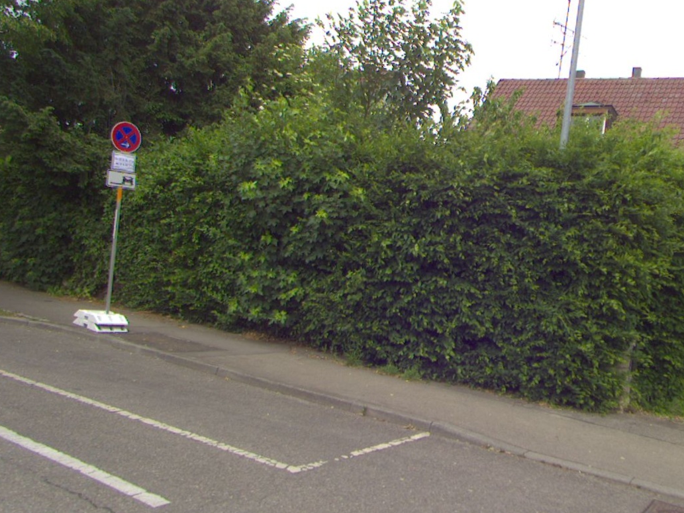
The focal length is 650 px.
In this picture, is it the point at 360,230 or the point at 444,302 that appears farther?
the point at 360,230

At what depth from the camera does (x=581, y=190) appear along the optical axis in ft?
25.3

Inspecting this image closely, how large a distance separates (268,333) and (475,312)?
4165 millimetres

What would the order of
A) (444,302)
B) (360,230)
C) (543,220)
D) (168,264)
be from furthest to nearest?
1. (168,264)
2. (360,230)
3. (444,302)
4. (543,220)

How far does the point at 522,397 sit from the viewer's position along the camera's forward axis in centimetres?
811

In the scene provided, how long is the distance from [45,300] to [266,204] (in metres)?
5.43

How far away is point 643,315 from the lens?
869 centimetres

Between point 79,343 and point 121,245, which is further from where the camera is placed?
point 121,245

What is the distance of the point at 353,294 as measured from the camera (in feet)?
31.6

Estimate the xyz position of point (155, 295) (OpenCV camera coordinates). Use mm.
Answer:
(-3331, 707, 12771)

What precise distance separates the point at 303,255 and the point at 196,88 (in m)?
7.88

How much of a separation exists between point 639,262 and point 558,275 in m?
1.19

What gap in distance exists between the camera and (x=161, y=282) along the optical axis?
41.7ft

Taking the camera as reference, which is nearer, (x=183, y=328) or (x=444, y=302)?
(x=444, y=302)

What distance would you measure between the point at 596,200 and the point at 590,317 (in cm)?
140

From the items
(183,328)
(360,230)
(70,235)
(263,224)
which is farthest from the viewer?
(70,235)

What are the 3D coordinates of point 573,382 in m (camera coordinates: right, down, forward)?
(2.91, 1.53, 7.83)

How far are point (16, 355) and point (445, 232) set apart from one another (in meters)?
5.18

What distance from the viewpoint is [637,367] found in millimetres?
8605

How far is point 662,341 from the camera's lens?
28.0 feet

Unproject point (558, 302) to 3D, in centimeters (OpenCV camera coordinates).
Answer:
(271, 55, 787)

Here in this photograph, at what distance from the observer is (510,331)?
325 inches

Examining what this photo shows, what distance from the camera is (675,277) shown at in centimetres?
840
